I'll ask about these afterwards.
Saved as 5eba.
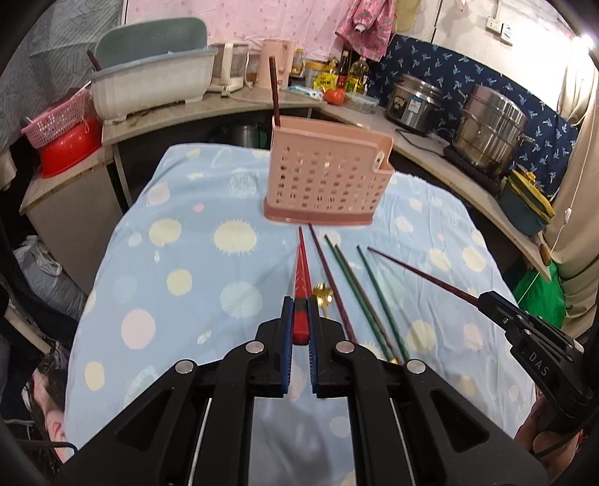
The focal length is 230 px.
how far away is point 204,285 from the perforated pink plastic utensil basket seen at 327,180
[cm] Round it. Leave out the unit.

21

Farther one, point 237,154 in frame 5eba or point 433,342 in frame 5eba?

point 237,154 in frame 5eba

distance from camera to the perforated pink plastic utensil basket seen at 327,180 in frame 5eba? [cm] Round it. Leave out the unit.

31

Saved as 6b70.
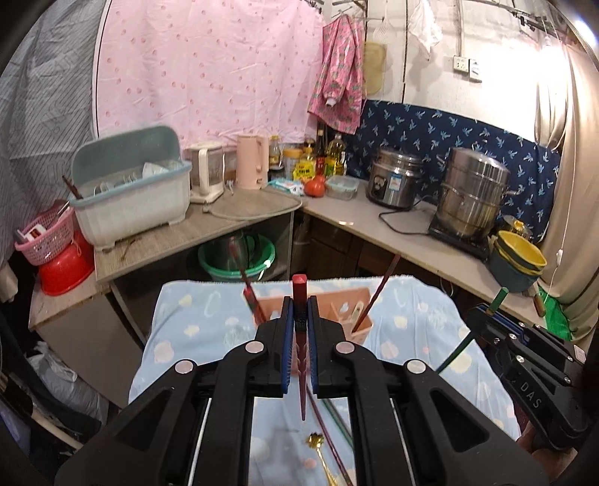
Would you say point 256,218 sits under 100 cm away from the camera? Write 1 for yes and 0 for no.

1

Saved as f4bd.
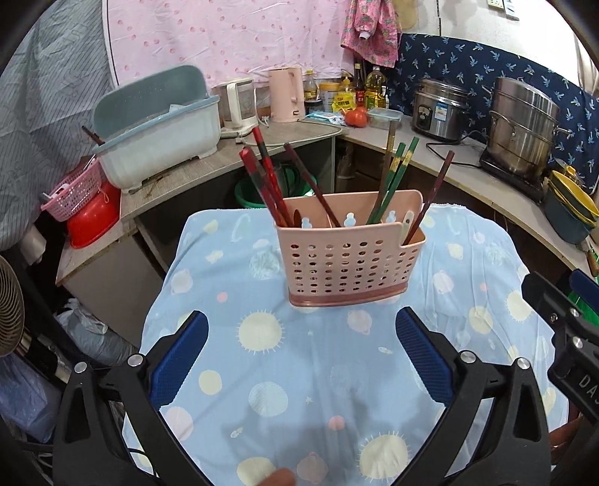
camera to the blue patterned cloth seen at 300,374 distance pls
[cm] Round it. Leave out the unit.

26

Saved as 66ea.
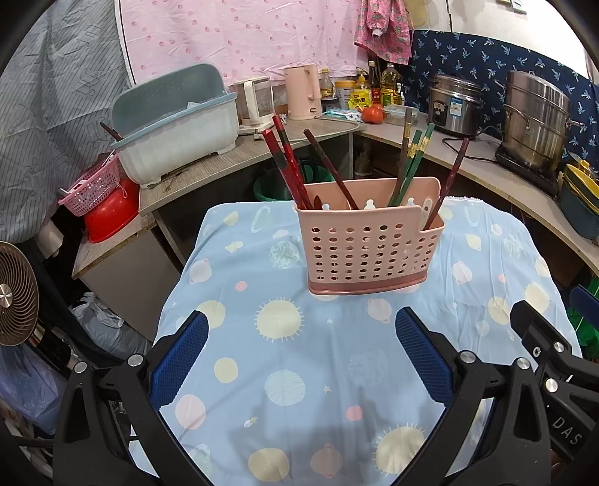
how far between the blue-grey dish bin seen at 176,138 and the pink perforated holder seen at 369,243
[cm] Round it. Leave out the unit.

58

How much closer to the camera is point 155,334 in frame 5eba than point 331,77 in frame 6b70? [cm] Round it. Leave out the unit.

79

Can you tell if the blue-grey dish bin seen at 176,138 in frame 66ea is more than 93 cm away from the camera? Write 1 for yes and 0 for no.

0

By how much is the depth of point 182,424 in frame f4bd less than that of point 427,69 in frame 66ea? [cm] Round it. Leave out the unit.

63

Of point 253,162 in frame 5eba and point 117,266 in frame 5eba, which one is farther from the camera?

point 253,162 in frame 5eba

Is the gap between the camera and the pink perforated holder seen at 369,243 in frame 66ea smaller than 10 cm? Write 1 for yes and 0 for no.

0

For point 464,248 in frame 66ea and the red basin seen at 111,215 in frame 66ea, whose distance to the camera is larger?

red basin seen at 111,215 in frame 66ea

